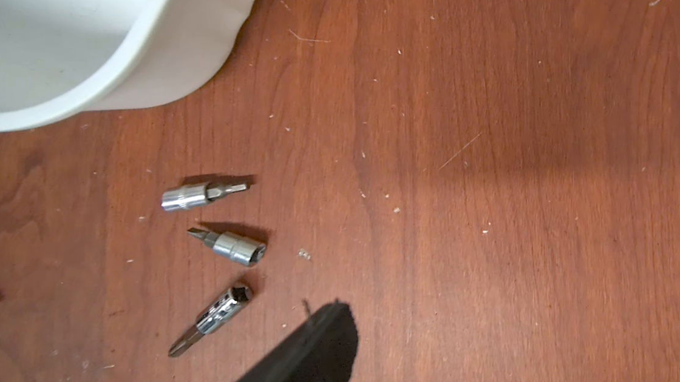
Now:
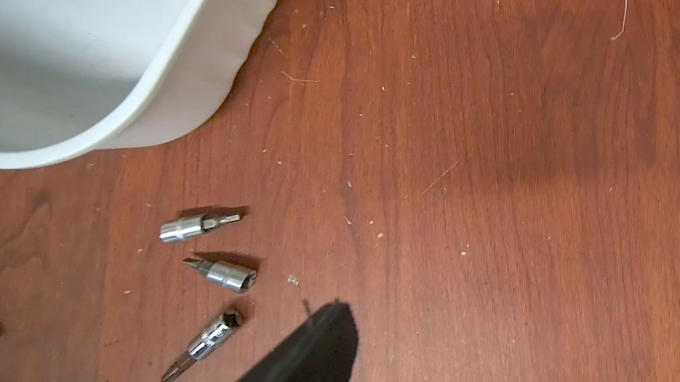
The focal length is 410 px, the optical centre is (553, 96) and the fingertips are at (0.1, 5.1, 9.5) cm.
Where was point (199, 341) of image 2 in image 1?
[206, 315]
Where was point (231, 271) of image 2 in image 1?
[239, 243]
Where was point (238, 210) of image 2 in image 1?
[244, 178]
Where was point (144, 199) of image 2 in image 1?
[144, 164]
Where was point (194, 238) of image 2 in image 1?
[198, 207]
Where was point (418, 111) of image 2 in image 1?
[437, 78]
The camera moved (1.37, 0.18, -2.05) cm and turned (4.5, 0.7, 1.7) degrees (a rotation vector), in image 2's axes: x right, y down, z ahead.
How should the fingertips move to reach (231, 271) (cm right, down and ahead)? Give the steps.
Same point in image 1: (239, 243)
Lens distortion: small, but non-square pixels can throw off triangulation
Depth by eye ≈ 19.8 cm
Right of the camera ≈ -15.5 cm
Down from the camera ≈ 8.0 cm
Offset = (right, down, depth) − fingertips = (-15.5, 8.0, 19.8) − (0.1, 5.1, 9.5) = (-15.6, 2.9, 10.3) cm
Between the fingers? no
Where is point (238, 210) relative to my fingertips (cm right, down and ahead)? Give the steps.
Same point in image 1: (244, 178)
Lens distortion: small, but non-square pixels can throw off triangulation
Depth by eye ≈ 21.0 cm
Right of the camera ≈ -16.1 cm
Down from the camera ≈ 5.5 cm
Offset = (right, down, depth) − fingertips = (-16.1, 5.5, 21.0) − (0.1, 5.1, 9.5) = (-16.2, 0.4, 11.5) cm
Between the fingers? no
